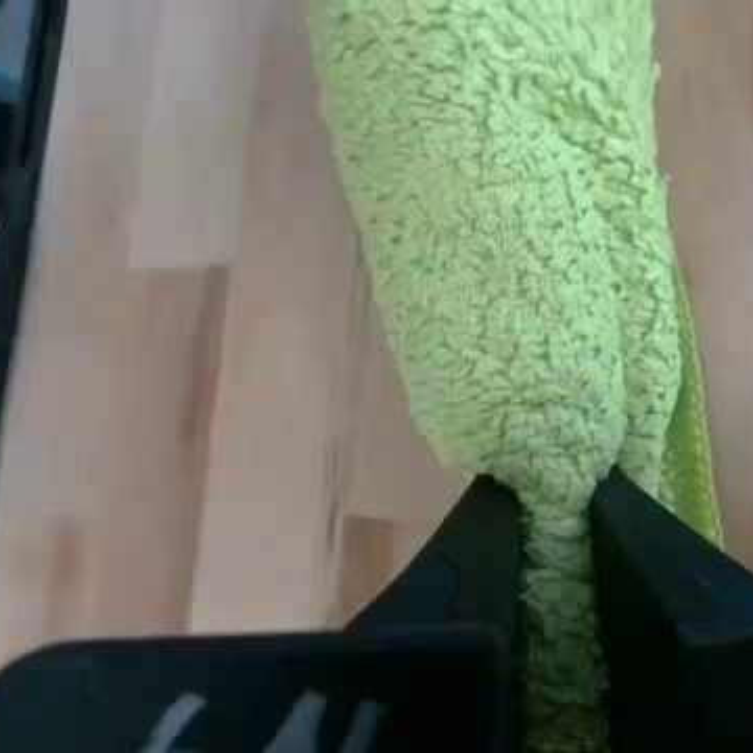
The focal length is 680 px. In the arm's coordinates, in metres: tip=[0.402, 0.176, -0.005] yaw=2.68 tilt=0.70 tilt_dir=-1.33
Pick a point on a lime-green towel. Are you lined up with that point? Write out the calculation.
Lime-green towel: pixel (509, 231)
Going straight down, the gripper lands at: (551, 494)
Offset right in the picture ≈ 0.003 m
Offset up in the picture ≈ 0.036 m
Picture right, in the arm's axes = (cos(yaw), sin(yaw)) = (cos(2.68), sin(2.68)) = (-0.895, 0.445)
Picture up, in the arm's axes = (-sin(yaw), cos(yaw)) = (-0.445, -0.895)
Move = offset right × picture right + offset up × picture up = 0.003 × (-0.895, 0.445) + 0.036 × (-0.445, -0.895) = (-0.019, -0.031) m
New position = tip + move = (0.402, 0.176) + (-0.019, -0.031) = (0.383, 0.145) m
Length of the move = √((-0.019)² + (-0.031)²) = 0.036 m
Lined up (within 0.02 m)? 0.036 ≥ 0.02, so no
